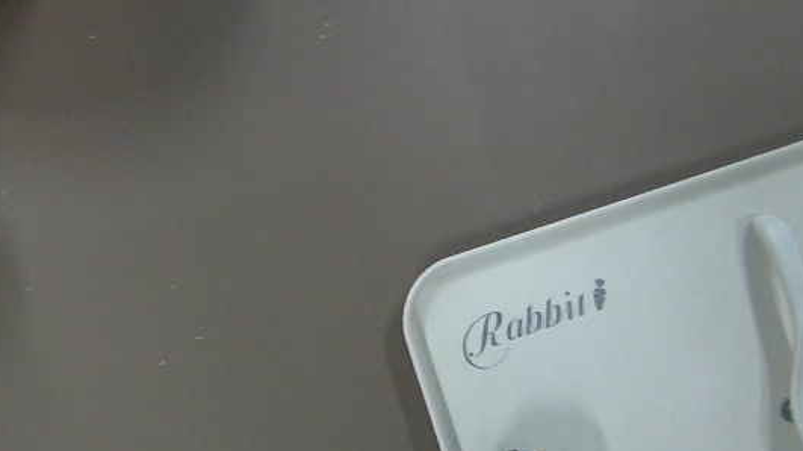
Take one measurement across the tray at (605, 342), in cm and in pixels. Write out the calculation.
True size: about 21.6 cm
Edge pixels: (413, 362), (791, 362)
Apparent size = 791 - 413 = 378 px
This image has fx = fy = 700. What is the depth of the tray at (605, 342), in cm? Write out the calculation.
Distance = focal length * true size / apparent size = 700 * 21.6 / 378 = 40.0 cm
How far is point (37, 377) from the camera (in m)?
0.357
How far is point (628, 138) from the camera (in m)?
0.406
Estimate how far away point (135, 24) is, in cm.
38.7
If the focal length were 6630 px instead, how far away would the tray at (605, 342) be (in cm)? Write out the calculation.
Distance = focal length * true size / apparent size = 6630 * 21.6 / 378 = 378.9 cm
